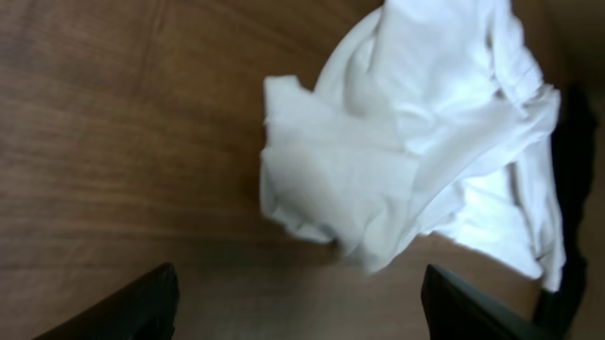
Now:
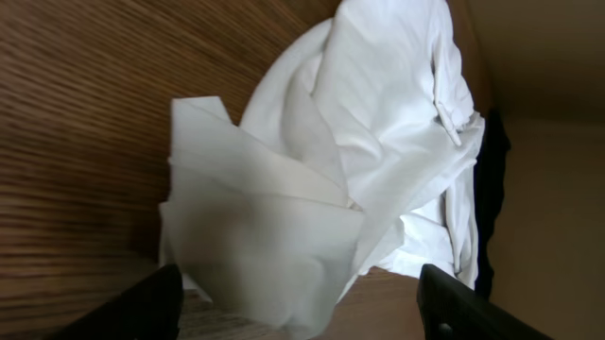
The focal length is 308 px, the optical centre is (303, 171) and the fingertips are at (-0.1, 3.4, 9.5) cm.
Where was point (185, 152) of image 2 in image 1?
[277, 113]
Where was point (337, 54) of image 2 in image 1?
[387, 36]
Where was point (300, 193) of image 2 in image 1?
[363, 142]
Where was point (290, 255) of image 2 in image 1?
[359, 190]
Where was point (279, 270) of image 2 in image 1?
[351, 200]
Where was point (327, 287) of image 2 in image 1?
[392, 221]
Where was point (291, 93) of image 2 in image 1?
[351, 71]
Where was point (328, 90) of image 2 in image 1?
[382, 66]
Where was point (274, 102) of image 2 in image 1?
[337, 78]
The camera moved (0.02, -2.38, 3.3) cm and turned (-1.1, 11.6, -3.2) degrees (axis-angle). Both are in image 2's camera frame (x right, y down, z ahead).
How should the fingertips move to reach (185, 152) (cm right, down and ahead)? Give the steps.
Match in image 1: (277, 113)
Lens distortion: small
Corrected for the turn = (277, 113) rotated by (1.1, -11.6, 3.2) degrees = (216, 101)
Parallax in y = 101 - 152 = -51 px
Pixels from centre = 101 - 171 = -70 px
Depth = (focal length * move down - pixels from centre * move ahead) / parallax = (308 * (-2.38) - (-70) * 3.3) / (-51) = (-733.04 - (-231)) / (-51) = -502.04 / (-51) = 9.8 cm
Right of the camera = (x - centre x) * depth / focal length = (185 - 303) * 9.8 / 308 = -3.8 cm
Down from the camera = (y - centre y) * depth / focal length = (152 - 171) * 9.8 / 308 = -0.6 cm
Offset = (right, down, depth) - fingertips = (-3.8, -0.6, 9.8) - (-0.1, 3.4, 9.5) = (-3.7, -4.0, 0.3) cm
If I closed now, would that point be between the fingertips? no
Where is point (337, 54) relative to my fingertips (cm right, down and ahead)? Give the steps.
Match in image 1: (387, 36)
Lens distortion: small
Corrected for the turn = (387, 36) rotated by (1.1, -11.6, 3.2) degrees = (330, 37)
Parallax in y = 37 - 54 = -17 px
Pixels from centre = 37 - 171 = -134 px
Depth = (focal length * move down - pixels from centre * move ahead) / parallax = (308 * (-2.38) - (-134) * 3.3) / (-17) = (-733.04 - (-442.2)) / (-17) = -290.84 / (-17) = 17.1 cm
Right of the camera = (x - centre x) * depth / focal length = (337 - 303) * 17.1 / 308 = 1.9 cm
Down from the camera = (y - centre y) * depth / focal length = (54 - 171) * 17.1 / 308 = -6.5 cm
Offset = (right, down, depth) - fingertips = (1.9, -6.5, 17.1) - (-0.1, 3.4, 9.5) = (2.0, -9.9, 7.6) cm
If I closed now, would that point be between the fingertips? no
